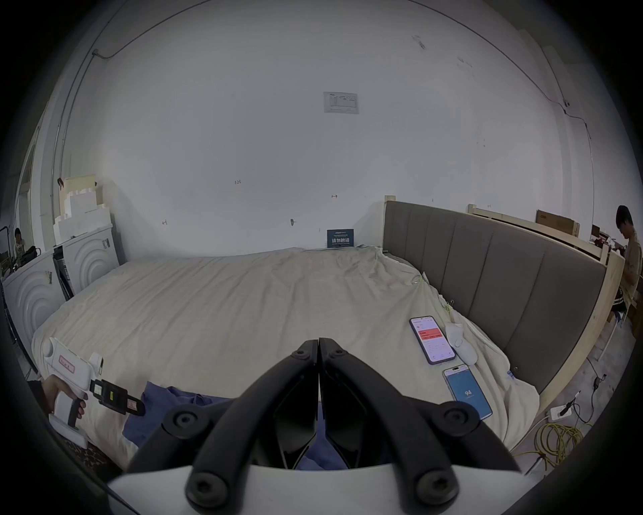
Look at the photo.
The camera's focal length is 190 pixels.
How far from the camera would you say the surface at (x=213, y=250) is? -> Approximately 119 cm
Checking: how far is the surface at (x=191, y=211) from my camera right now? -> Approximately 109 cm
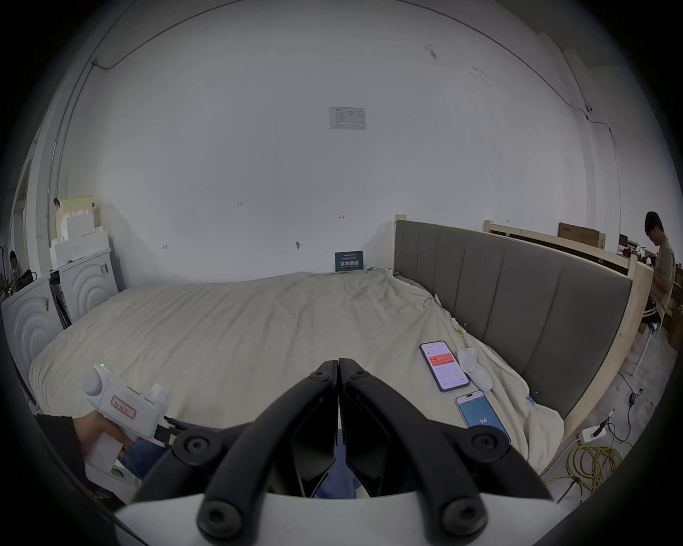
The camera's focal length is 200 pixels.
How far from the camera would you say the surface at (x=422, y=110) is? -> Approximately 101 cm
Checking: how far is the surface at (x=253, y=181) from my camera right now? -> Approximately 105 cm
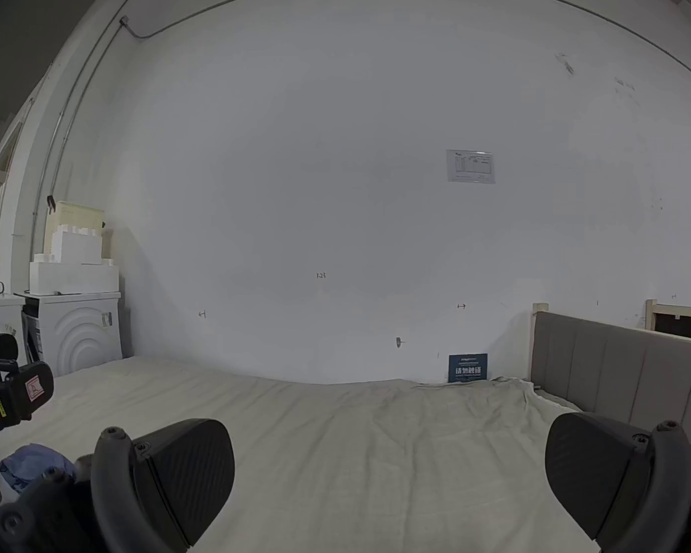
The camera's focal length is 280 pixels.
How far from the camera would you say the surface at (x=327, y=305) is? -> Approximately 123 cm
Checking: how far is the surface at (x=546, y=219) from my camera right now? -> Approximately 106 cm
